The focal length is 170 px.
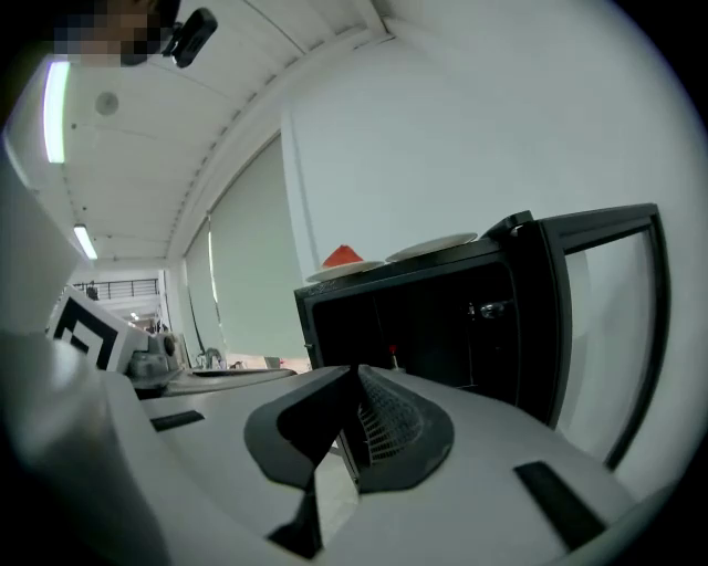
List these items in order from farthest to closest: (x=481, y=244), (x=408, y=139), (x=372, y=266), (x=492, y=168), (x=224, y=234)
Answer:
(x=224, y=234), (x=408, y=139), (x=492, y=168), (x=372, y=266), (x=481, y=244)

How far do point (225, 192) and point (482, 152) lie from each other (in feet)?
8.014

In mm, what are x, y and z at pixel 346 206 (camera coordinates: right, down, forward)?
(-34, -335, 672)

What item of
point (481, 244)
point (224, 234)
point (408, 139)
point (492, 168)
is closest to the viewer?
point (481, 244)

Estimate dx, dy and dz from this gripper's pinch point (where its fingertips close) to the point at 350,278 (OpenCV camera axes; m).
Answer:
(-0.001, -0.064, 0.156)

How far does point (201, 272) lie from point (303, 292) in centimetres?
289.5

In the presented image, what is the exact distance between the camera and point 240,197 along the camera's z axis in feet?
4.527

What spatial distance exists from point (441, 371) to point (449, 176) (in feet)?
2.179

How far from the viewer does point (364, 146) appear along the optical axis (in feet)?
2.015

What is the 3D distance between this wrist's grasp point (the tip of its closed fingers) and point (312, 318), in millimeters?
204

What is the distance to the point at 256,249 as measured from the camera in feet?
4.041

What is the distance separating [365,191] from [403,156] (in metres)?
0.206

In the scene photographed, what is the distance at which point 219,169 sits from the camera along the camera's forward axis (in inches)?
53.01

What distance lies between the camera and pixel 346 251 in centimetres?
32.7

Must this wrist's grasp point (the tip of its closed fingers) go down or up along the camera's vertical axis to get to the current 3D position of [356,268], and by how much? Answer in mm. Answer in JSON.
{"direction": "up", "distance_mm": 78}

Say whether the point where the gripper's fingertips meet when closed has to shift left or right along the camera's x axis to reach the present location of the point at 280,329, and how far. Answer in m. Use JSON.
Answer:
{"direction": "left", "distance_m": 0.531}

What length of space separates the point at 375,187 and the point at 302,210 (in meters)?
0.387

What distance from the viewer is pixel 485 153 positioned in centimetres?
40.2

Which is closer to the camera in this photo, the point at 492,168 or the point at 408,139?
the point at 492,168

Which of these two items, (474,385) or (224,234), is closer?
(474,385)

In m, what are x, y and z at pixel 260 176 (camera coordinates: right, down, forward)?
(-0.834, -0.960, 1.213)

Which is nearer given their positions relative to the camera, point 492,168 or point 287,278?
point 492,168

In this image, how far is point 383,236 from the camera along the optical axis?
1.988 feet

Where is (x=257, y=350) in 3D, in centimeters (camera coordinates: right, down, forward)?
(-88.7, 60.3, 133.8)

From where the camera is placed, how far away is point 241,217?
1356 mm

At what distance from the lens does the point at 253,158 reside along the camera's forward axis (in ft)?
4.227

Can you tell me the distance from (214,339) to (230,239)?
157.9 centimetres
